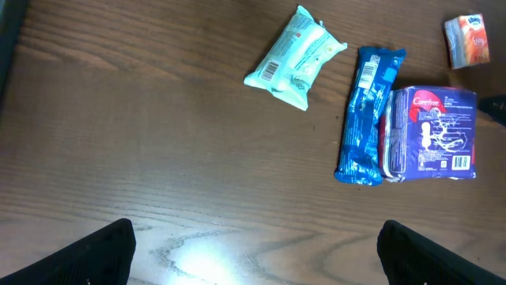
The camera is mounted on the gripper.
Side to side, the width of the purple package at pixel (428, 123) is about 127 mm.
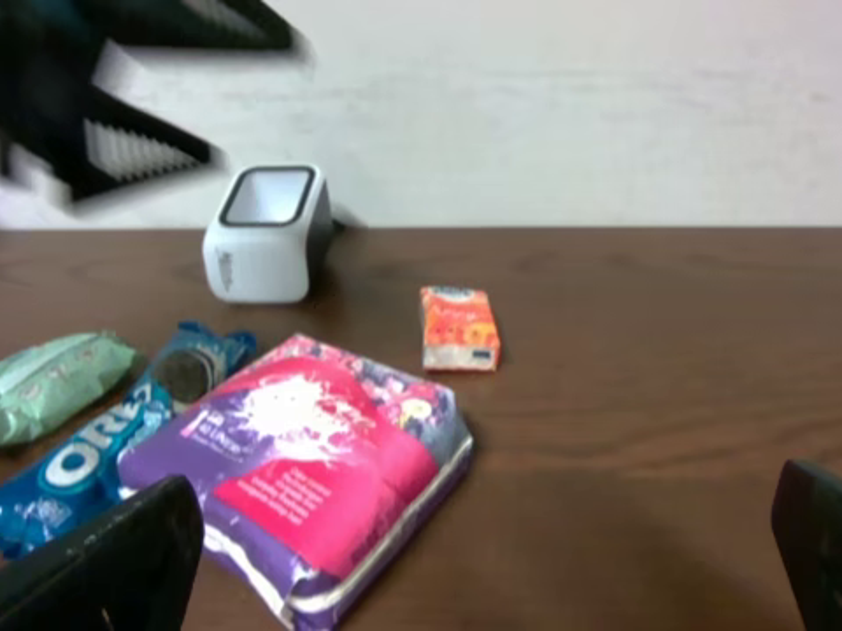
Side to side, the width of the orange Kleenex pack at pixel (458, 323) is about 49 mm.
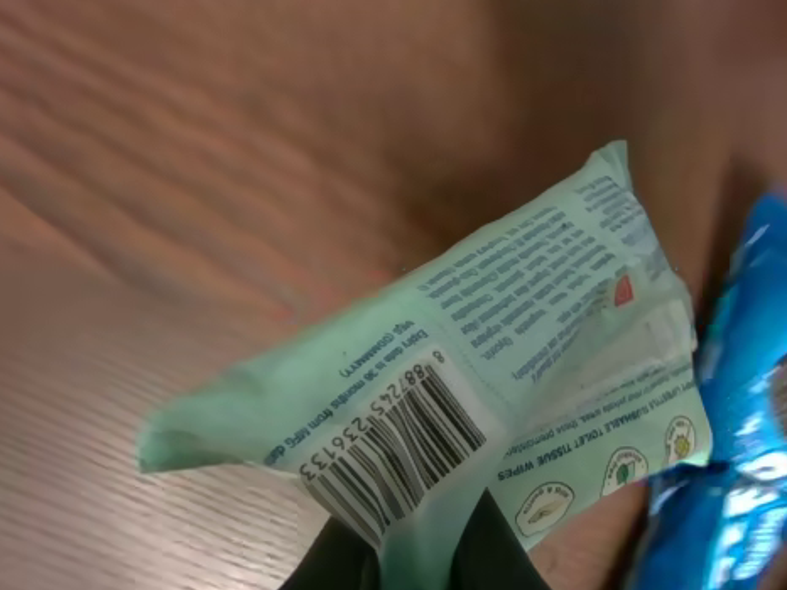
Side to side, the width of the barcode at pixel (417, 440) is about 12 mm.
